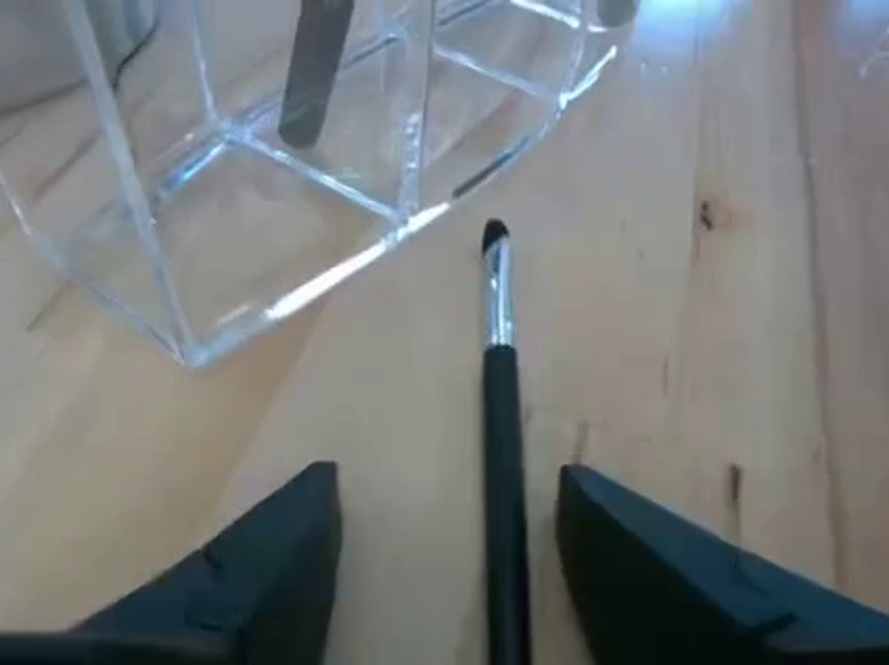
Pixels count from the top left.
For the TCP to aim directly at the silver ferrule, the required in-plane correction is 0.5 inches to the right and 1.3 inches up.
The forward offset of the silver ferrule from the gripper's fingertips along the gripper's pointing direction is 1.7 inches.
